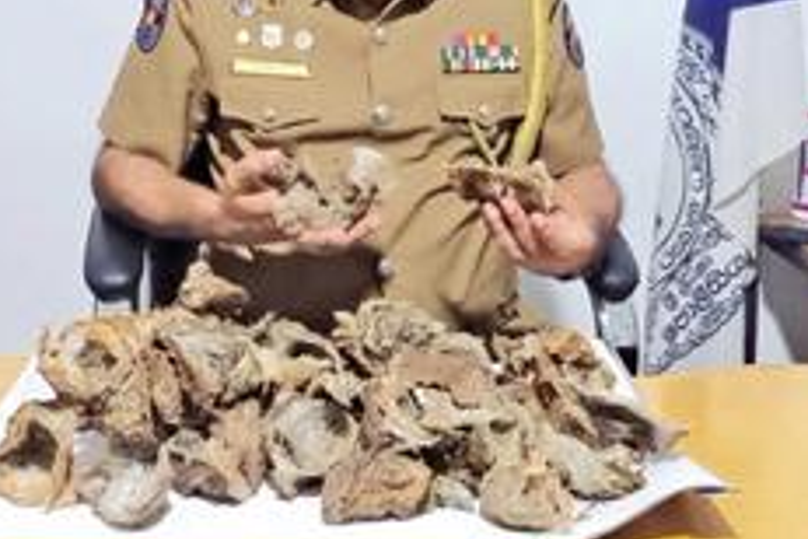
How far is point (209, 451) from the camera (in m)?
0.900
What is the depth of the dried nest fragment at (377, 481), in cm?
87.6
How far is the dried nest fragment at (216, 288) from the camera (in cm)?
101.9
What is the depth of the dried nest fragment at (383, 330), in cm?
100.6
